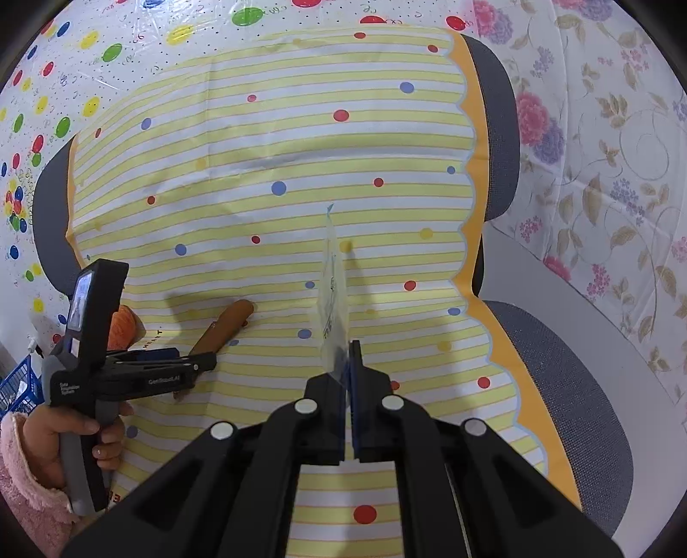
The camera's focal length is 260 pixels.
Operator: i need the depth for the spot at (441, 403)
I need it in cm. Reply in plain English.
Robot: Close to 19.4 cm.
Operator: I'd like the distance from the camera to the spot at (513, 141). I need it in cm. Reply in plain English.
Robot: That's 22.2 cm.
Operator: distance from camera to the spot at (275, 182) (cm)? Reply in plain English.
Robot: Depth: 24.5 cm.
Operator: What depth does the camera see the spot at (200, 347) at (cm)? Reply in plain English.
Robot: It's 25.8 cm away.
